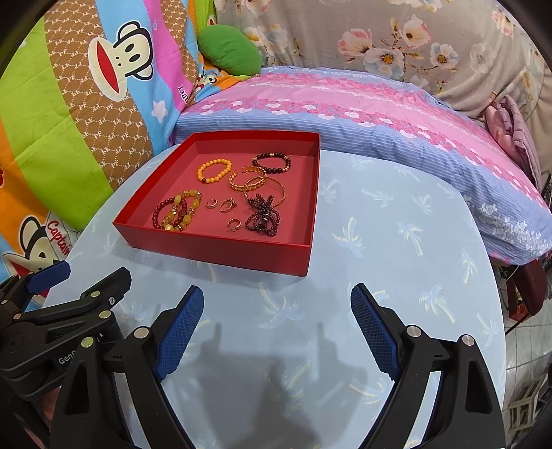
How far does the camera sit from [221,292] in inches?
7.95

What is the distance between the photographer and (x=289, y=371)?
0.497ft

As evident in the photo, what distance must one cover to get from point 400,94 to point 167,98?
33.83 inches

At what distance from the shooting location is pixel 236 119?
431 mm

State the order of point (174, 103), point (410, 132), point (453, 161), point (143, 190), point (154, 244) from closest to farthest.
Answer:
1. point (154, 244)
2. point (143, 190)
3. point (453, 161)
4. point (410, 132)
5. point (174, 103)

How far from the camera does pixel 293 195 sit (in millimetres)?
289

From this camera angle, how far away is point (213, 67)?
665 mm

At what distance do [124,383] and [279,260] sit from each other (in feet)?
0.691

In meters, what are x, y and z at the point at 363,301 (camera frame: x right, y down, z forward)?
(0.041, 0.033, 0.092)

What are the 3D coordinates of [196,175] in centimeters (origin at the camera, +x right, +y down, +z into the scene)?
(-13.8, -9.6, 33.8)

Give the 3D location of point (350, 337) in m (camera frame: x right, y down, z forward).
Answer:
(0.065, 0.093, 0.167)

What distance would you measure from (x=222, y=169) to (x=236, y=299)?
233 mm

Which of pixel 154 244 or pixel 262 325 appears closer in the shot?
pixel 262 325

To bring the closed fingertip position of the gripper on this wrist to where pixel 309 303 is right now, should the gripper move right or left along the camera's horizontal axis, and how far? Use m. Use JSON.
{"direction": "right", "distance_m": 0.030}

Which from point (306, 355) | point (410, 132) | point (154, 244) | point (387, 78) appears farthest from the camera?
point (387, 78)

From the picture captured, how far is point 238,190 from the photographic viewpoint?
0.302 meters

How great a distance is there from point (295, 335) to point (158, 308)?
0.466 ft

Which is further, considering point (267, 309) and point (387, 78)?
point (387, 78)

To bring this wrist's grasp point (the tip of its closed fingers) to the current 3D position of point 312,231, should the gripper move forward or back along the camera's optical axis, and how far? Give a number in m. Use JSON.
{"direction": "forward", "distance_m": 0.052}

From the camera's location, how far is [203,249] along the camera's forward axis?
203 millimetres

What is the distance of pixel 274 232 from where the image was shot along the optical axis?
0.244 m

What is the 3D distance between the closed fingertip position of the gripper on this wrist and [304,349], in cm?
7.6

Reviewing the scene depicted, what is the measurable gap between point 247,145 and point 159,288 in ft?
0.907

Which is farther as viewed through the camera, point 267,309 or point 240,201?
point 240,201

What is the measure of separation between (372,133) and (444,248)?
26.9 cm

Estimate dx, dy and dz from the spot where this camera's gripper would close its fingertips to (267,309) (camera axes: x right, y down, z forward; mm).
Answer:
(-10, 35, 60)

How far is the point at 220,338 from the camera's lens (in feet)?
0.565
